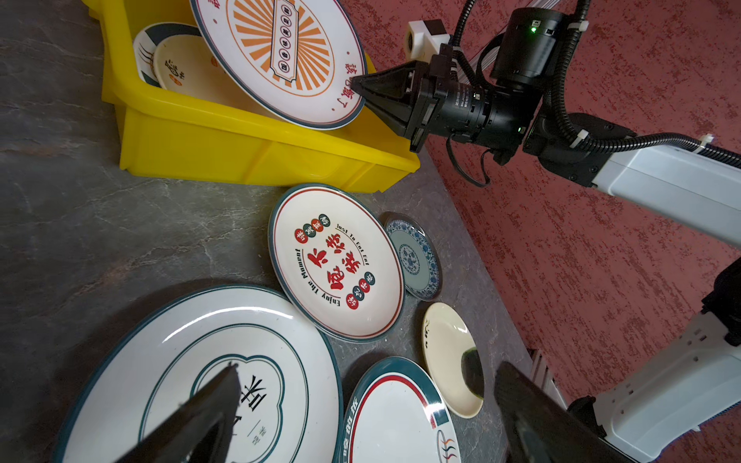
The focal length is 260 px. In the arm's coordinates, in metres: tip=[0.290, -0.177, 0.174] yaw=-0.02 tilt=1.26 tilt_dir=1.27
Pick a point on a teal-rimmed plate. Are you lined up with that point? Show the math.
Teal-rimmed plate: at (397, 418)
Going straight down, the gripper lands at: (215, 422)
Error right in the image ≈ 0.192 m
Error up in the image ≈ 0.013 m
Image right, in the arm's axes = (cos(yaw), sin(yaw)) = (cos(-0.02), sin(-0.02)) = (1.000, -0.020)
Image up, in the arm's axes = (-sin(yaw), cos(yaw)) = (0.020, 1.000)
Move = error right · image right + error up · image up = 0.192 · (1.000, -0.020) + 0.013 · (0.020, 1.000) = (0.192, 0.009) m
Goal = tip + move = (0.290, -0.177) + (0.192, 0.009) = (0.482, -0.168) m
Length of the move = √(0.192² + 0.009²) = 0.192 m
Lined up (within 0.02 m)? 0.192 ≥ 0.02, so no
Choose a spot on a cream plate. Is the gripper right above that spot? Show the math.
Cream plate: at (335, 261)
Going straight down, the gripper lands at: (215, 422)
Error right in the image ≈ 0.087 m
Error up in the image ≈ 0.162 m
Image right, in the arm's axes = (cos(yaw), sin(yaw)) = (cos(-0.02), sin(-0.02)) = (1.000, -0.020)
Image up, in the arm's axes = (-sin(yaw), cos(yaw)) = (0.020, 1.000)
Move = error right · image right + error up · image up = 0.087 · (1.000, -0.020) + 0.162 · (0.020, 1.000) = (0.090, 0.160) m
Goal = tip + move = (0.290, -0.177) + (0.090, 0.160) = (0.380, -0.017) m
Length of the move = √(0.090² + 0.160²) = 0.184 m
Lined up (within 0.02 m)? 0.184 ≥ 0.02, so no
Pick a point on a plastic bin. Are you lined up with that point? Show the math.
Plastic bin: at (188, 139)
Going straight down, the gripper lands at: (215, 422)
Error right in the image ≈ -0.096 m
Error up in the image ≈ 0.161 m
Image right, in the arm's axes = (cos(yaw), sin(yaw)) = (cos(-0.02), sin(-0.02)) = (1.000, -0.020)
Image up, in the arm's axes = (-sin(yaw), cos(yaw)) = (0.020, 1.000)
Move = error right · image right + error up · image up = -0.096 · (1.000, -0.020) + 0.161 · (0.020, 1.000) = (-0.093, 0.163) m
Goal = tip + move = (0.290, -0.177) + (-0.093, 0.163) = (0.197, -0.014) m
Length of the move = √((-0.093)² + 0.163²) = 0.188 m
Lined up (within 0.02 m)? 0.188 ≥ 0.02, so no
